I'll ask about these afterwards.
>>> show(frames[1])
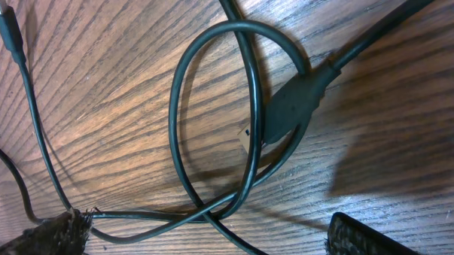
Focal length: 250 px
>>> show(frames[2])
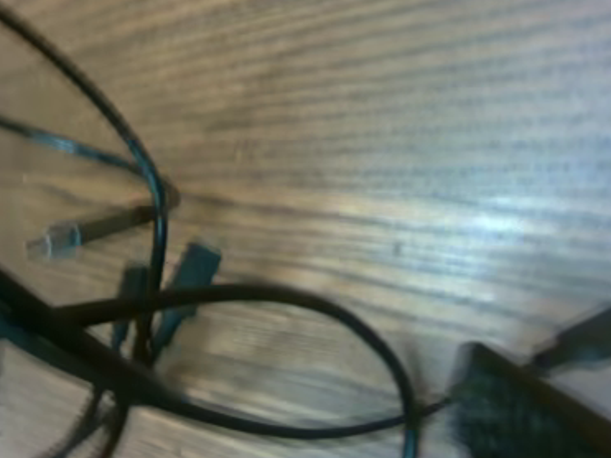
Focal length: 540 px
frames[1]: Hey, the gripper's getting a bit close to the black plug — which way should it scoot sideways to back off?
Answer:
Right
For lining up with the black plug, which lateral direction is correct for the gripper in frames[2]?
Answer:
Right
